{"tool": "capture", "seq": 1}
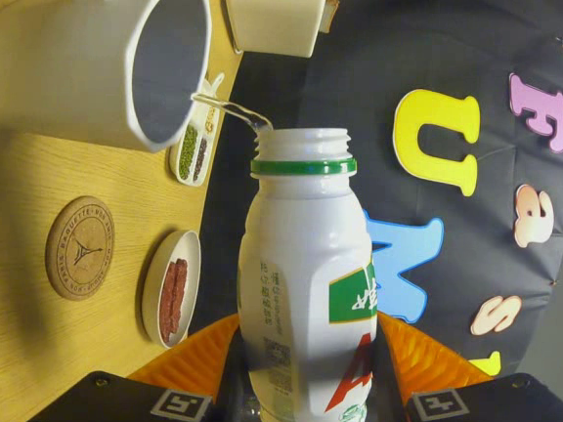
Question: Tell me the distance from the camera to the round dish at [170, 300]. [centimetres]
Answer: Depth: 40.2 cm.

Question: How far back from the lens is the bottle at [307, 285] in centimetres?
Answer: Its depth is about 9.6 cm.

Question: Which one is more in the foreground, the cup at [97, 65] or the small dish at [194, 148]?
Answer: The cup is nearer.

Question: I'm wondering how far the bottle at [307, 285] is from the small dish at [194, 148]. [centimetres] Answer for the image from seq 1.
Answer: It's about 38.0 cm.

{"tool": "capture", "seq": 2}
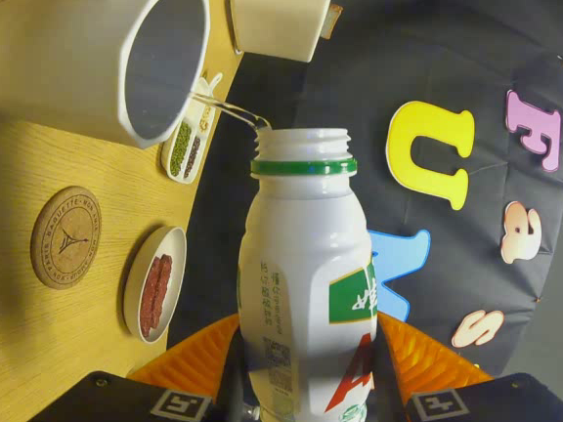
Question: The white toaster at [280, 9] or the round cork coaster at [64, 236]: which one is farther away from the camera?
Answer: My answer is the white toaster.

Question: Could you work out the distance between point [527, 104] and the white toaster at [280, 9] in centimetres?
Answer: I get 83.8 cm.

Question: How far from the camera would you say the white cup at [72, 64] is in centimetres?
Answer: Roughly 8.0 cm from the viewpoint.

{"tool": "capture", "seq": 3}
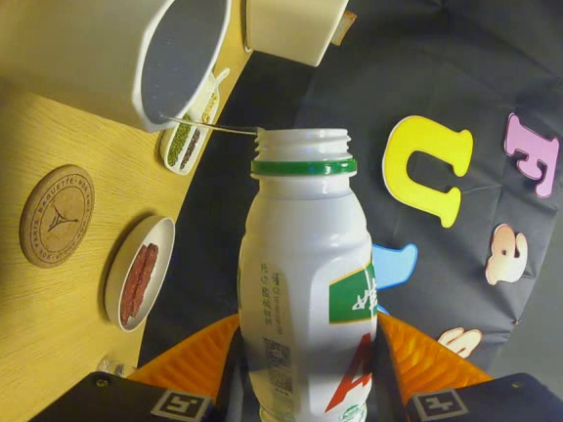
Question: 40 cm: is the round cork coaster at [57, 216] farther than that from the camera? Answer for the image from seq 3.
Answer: no

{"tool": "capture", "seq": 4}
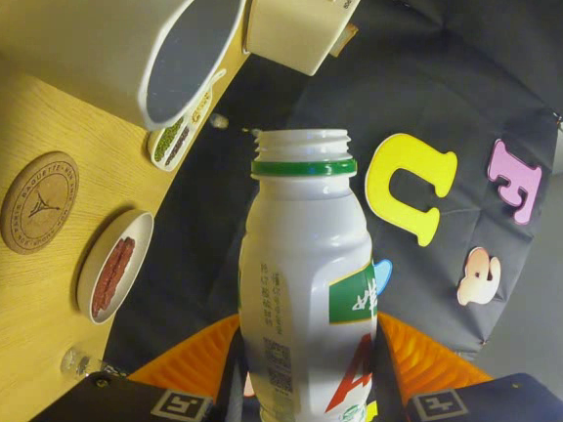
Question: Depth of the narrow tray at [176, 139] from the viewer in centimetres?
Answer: About 42.9 cm from the camera.

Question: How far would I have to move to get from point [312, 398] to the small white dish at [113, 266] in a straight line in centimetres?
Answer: approx 35.4 cm

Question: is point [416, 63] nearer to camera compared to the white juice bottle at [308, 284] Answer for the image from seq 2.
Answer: no

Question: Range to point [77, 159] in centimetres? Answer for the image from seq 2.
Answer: I'd say 19.8 cm.

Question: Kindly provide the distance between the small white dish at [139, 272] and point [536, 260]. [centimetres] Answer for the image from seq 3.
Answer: approx 112.1 cm

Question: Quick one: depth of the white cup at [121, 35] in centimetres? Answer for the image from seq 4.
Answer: It's 7.6 cm away.

